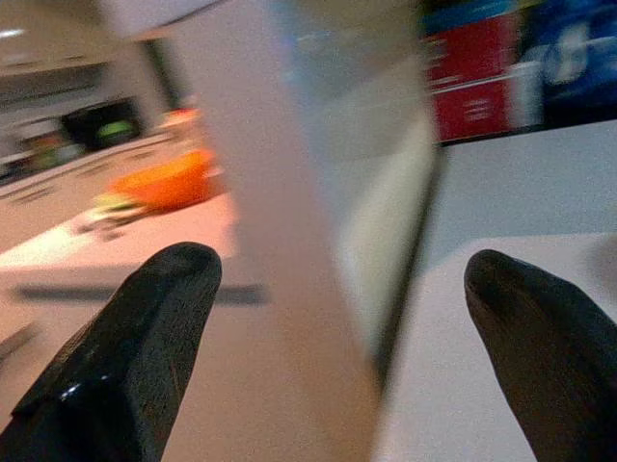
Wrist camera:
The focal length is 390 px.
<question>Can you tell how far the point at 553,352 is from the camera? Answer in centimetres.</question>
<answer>6.7 centimetres.</answer>
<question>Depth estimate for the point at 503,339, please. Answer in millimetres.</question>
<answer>84 millimetres or so.</answer>
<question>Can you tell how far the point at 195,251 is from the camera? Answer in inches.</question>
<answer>I'd estimate 3.6 inches.</answer>
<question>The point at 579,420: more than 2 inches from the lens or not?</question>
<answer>yes</answer>
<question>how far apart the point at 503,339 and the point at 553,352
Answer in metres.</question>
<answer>Estimated: 0.017 metres.</answer>
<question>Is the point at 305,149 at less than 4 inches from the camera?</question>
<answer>no</answer>
